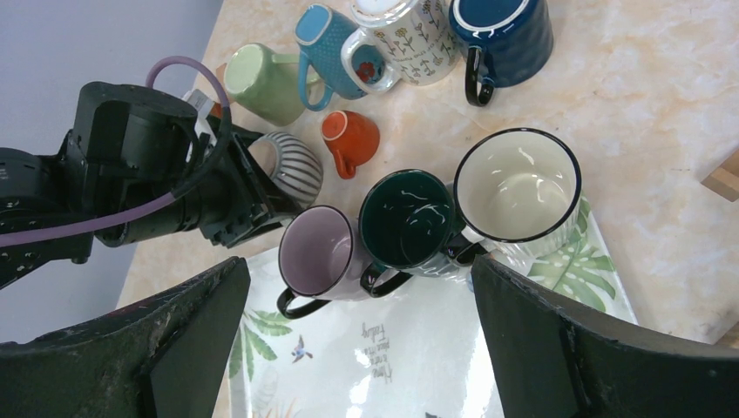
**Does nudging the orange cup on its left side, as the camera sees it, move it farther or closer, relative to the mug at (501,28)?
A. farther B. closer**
B

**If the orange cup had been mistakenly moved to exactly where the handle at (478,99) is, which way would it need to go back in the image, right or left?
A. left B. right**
A

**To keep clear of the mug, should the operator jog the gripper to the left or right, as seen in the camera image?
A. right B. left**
B

